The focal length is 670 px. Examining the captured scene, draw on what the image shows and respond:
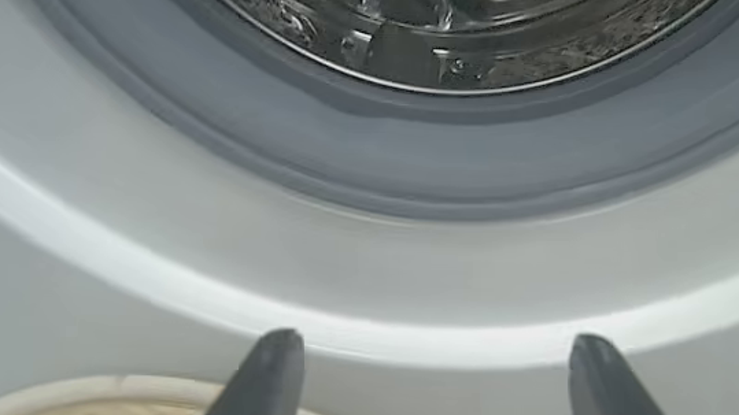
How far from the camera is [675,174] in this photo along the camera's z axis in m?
0.269

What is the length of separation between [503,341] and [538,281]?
38 mm

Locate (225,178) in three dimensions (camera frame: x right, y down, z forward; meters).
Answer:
(-0.061, -0.011, 0.300)

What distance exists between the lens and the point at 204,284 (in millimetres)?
331

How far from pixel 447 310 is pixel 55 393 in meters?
0.183

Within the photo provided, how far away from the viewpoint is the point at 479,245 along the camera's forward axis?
30.8cm

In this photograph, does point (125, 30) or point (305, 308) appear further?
point (305, 308)

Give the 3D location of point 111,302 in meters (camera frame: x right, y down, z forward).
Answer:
(-0.118, 0.044, 0.324)

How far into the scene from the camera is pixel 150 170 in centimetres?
30.1

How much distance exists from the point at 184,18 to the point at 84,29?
0.046 m

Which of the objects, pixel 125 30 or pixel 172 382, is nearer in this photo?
pixel 125 30

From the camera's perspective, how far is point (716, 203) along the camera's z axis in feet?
0.900

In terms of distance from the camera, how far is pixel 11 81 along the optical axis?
278 millimetres

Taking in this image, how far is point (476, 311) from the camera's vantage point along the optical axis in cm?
32.9

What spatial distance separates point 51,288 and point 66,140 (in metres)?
0.074

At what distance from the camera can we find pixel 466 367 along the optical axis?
32.8 cm

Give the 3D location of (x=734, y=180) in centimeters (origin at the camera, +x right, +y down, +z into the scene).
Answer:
(15.0, -1.2, 26.6)

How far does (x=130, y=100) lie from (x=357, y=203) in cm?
9.7

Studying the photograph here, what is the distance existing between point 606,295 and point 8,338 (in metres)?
0.296

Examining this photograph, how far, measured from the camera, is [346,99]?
32.4cm

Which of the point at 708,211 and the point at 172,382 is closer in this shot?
the point at 708,211
